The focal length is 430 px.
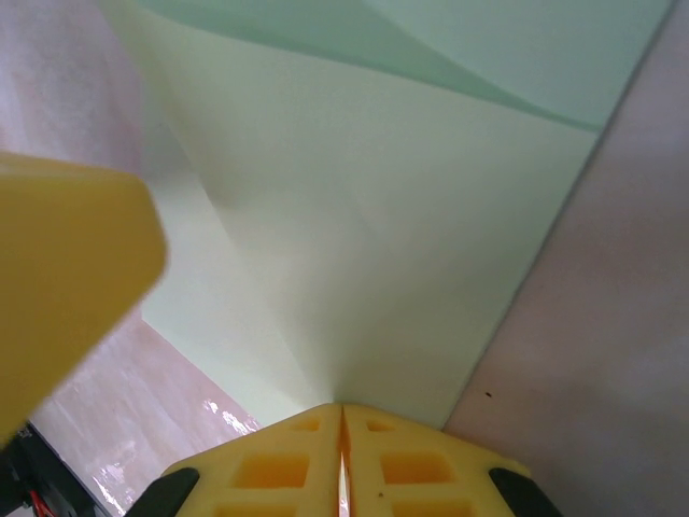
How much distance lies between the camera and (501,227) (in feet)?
0.197

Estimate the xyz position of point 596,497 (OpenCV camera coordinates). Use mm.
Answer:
(38, 35, 63)

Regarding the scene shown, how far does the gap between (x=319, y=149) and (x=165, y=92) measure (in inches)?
1.80

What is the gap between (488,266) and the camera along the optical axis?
0.063 metres

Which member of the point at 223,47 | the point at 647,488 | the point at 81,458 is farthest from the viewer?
the point at 81,458

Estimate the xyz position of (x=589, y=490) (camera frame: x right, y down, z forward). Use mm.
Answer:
(37, 35, 64)

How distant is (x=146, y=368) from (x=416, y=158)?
0.415 feet

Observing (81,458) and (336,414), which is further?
(81,458)

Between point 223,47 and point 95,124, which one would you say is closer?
point 223,47

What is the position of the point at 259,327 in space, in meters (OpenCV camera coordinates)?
(-0.020, 0.015, 0.101)

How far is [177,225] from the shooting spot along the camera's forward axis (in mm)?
109

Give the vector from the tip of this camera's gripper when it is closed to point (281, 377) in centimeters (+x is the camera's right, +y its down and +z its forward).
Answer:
(-1.6, -0.8, 0.8)

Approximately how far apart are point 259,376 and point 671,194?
0.091m

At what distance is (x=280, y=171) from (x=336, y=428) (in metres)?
0.049

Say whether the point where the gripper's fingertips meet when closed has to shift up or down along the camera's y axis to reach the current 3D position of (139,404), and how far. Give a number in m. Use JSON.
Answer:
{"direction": "down", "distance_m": 0.019}

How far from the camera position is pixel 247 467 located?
68 millimetres

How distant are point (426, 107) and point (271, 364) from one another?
0.069 metres

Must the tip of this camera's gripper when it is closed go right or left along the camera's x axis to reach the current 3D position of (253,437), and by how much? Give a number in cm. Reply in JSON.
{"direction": "left", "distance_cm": 1.6}

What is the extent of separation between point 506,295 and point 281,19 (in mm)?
58

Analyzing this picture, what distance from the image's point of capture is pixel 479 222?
2.43 inches

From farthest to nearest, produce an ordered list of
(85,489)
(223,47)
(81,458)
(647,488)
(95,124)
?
1. (85,489)
2. (81,458)
3. (95,124)
4. (223,47)
5. (647,488)

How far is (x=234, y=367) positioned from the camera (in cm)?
11.3

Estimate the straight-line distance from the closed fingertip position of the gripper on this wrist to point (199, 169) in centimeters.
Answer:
6.6

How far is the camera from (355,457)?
0.220 ft

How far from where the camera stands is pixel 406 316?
0.244ft

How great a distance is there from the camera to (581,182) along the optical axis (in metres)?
0.052

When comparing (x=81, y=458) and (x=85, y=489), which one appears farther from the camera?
(x=85, y=489)
